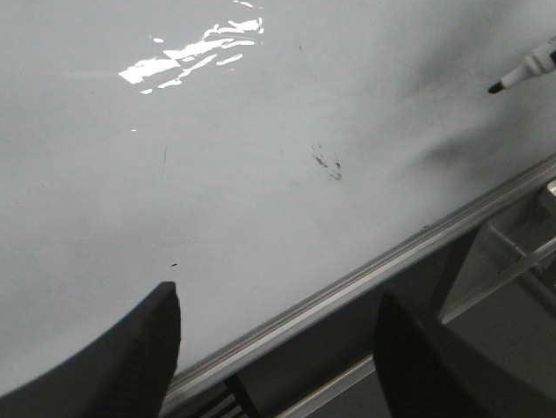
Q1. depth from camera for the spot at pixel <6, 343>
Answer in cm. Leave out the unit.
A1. 23.5

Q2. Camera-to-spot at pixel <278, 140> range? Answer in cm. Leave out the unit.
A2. 26.3

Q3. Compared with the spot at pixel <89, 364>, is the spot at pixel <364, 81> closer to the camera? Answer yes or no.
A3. no

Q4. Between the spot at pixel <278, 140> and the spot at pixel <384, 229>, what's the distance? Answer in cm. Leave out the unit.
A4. 10.6

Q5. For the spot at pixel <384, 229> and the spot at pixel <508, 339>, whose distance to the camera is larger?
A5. spot at pixel <508, 339>

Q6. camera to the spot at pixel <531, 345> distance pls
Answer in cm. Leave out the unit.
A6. 108.4

